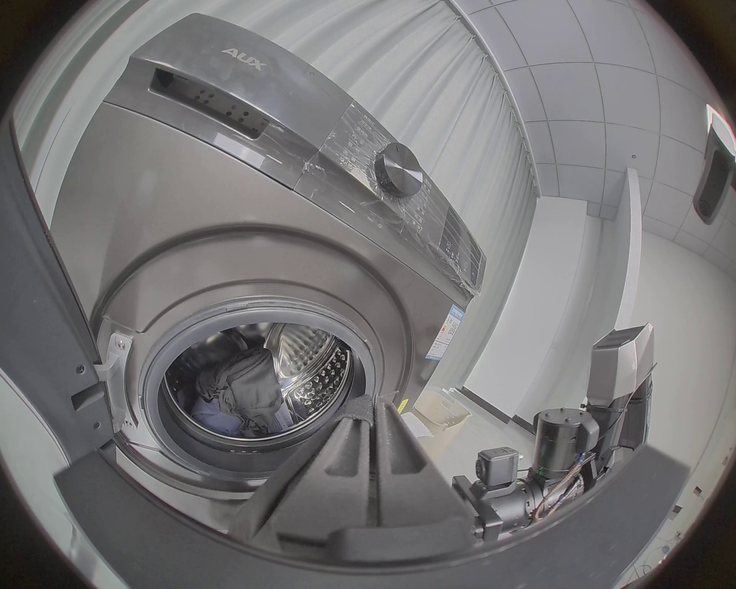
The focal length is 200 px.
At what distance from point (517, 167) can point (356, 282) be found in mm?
2353

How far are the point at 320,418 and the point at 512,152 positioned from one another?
94.88 inches

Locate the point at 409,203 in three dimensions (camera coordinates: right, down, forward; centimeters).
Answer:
(4.8, -10.5, 21.8)

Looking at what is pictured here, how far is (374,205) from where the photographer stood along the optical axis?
0.641 ft

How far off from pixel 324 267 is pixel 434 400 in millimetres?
1052

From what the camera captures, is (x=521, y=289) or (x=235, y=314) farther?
(x=521, y=289)

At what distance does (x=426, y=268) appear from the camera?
272mm

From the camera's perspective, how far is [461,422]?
0.74 m

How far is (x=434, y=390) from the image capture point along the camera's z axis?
3.282 feet

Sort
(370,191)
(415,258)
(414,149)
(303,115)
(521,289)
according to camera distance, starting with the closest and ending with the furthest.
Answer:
(303,115) → (370,191) → (415,258) → (414,149) → (521,289)

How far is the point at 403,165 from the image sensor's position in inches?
7.37

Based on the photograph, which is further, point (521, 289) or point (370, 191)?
point (521, 289)

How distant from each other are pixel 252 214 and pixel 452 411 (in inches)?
44.42

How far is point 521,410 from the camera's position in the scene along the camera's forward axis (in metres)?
1.67

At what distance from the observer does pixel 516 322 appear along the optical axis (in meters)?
1.96

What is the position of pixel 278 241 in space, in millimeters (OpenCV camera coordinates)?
(-82, -47, 170)

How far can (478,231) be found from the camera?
1.31 metres

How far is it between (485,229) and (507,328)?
4.336 ft

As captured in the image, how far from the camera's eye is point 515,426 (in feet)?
5.23

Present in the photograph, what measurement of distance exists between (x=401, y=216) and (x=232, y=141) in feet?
0.58

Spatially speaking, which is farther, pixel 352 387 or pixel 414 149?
pixel 414 149

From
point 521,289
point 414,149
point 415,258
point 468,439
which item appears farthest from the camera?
point 521,289

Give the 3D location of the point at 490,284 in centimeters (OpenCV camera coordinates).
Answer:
(114.4, -8.1, 168.8)
